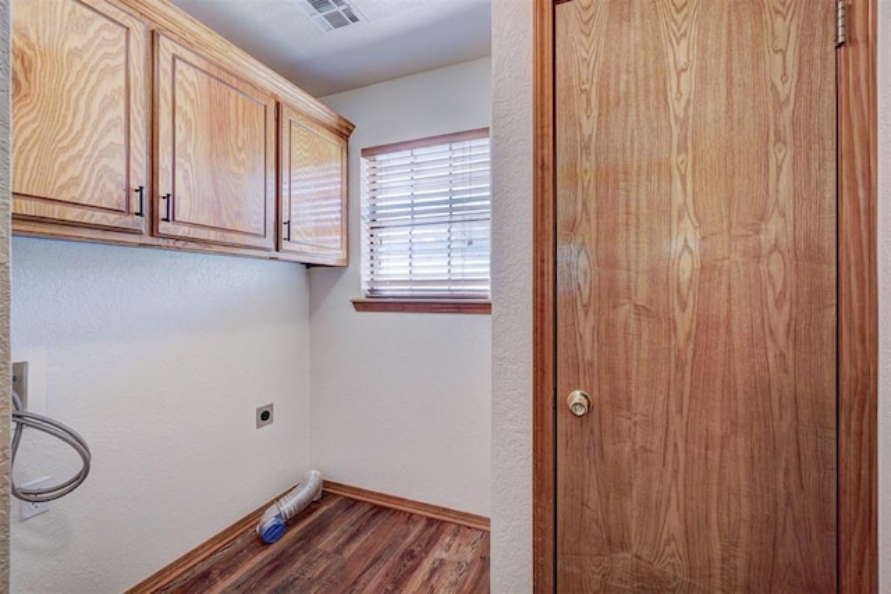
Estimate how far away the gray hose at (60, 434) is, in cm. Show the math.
Edge pixels: (16, 392), (16, 499)
Physical size ≈ 31.6 cm
Size in pixels = 499 - 392 = 107 px
Focal length ≈ 440 px
Distance = focal length · physical size / size in pixels = 440 · 31.6 / 107 = 129.9 cm
